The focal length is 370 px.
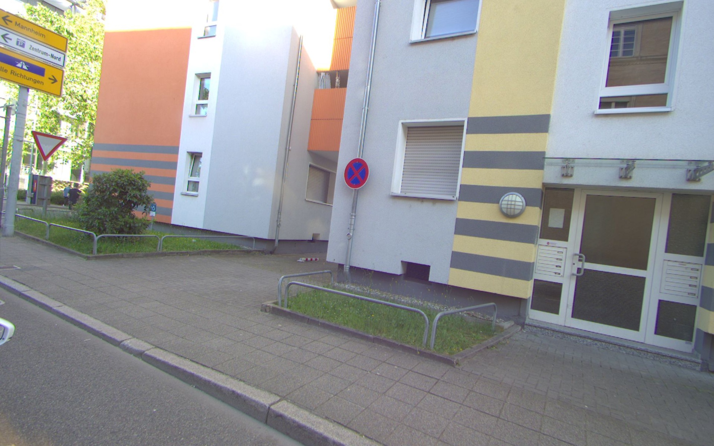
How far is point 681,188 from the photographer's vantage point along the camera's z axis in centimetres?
490

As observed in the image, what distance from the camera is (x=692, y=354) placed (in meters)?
5.03

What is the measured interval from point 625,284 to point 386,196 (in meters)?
4.04

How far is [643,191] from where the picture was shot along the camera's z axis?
535cm

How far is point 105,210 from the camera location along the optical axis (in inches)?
356

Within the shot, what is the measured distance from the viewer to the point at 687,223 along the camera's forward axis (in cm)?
513

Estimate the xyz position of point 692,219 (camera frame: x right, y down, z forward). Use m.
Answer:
(4.64, -0.19, 5.10)

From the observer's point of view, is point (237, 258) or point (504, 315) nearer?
point (504, 315)

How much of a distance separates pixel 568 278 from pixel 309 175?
10.2 m

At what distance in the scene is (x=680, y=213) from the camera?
515 cm

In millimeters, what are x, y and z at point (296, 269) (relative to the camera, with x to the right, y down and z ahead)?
(-1652, 930, 9702)

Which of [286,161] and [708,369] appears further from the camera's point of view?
[286,161]

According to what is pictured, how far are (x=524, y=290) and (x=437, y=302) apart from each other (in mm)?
1469

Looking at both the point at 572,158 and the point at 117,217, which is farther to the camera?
the point at 117,217

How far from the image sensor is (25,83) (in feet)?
30.7

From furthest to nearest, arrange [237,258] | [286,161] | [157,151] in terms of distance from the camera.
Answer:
[157,151]
[286,161]
[237,258]

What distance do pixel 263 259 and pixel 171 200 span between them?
5.51 metres

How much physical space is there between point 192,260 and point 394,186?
5603 mm

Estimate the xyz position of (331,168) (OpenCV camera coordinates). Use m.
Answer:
(-1.11, -2.54, 14.99)

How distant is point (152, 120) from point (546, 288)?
14.9 m

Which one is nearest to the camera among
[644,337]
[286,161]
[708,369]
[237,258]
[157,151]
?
[708,369]

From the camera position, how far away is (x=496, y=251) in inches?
235

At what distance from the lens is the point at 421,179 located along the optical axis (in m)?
6.92
